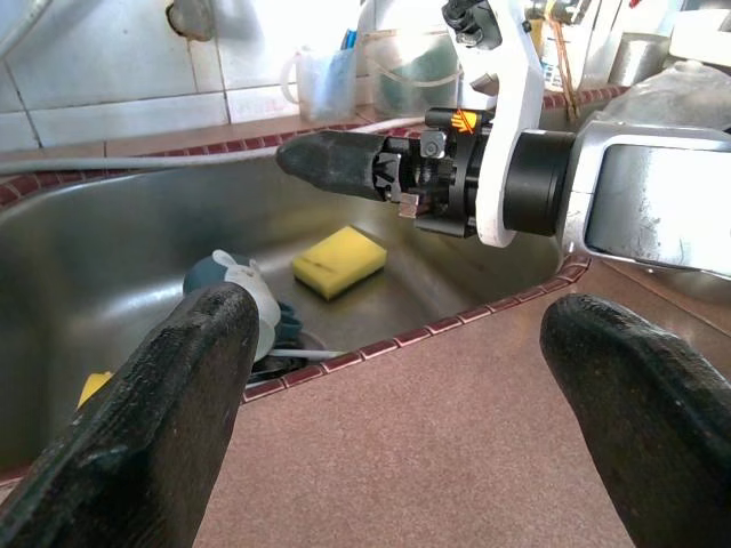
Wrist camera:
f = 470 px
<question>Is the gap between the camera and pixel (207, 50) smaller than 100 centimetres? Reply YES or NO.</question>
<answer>YES.</answer>
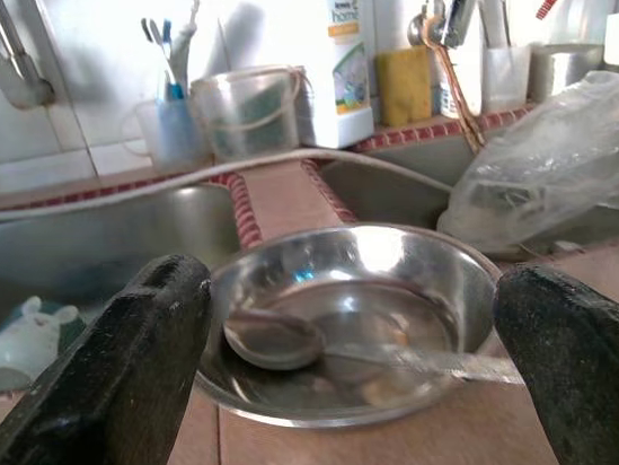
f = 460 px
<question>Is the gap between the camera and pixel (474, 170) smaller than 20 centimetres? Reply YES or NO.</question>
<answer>NO.</answer>
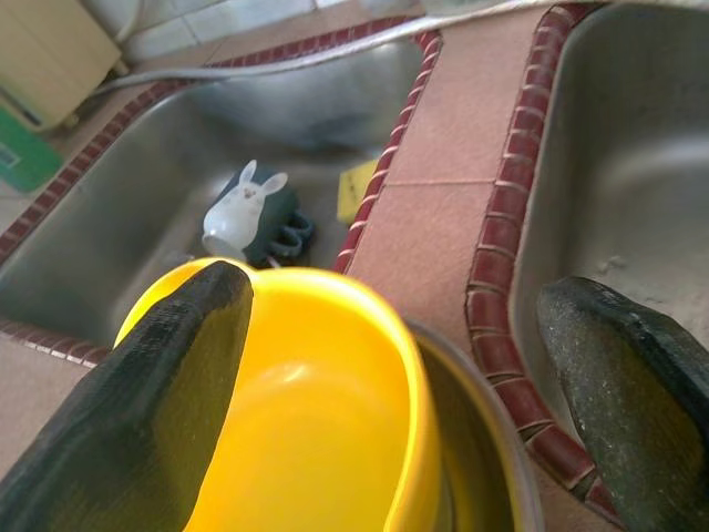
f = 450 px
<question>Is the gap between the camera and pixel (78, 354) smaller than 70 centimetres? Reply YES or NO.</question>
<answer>YES.</answer>
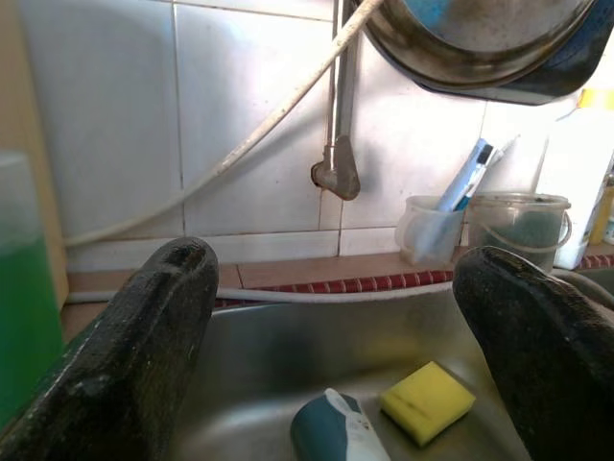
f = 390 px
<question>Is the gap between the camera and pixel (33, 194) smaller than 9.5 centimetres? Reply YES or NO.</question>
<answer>NO.</answer>
